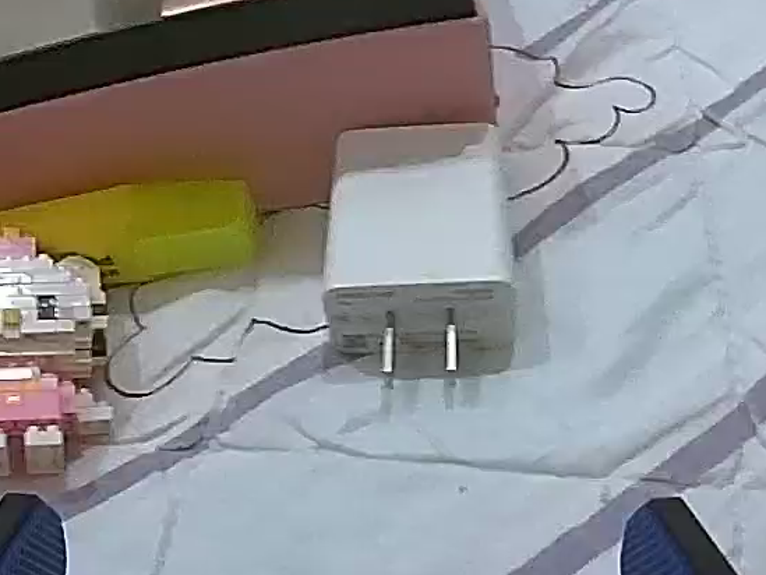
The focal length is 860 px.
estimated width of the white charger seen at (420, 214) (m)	0.038
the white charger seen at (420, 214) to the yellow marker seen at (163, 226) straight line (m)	0.062
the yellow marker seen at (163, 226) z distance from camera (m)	0.200
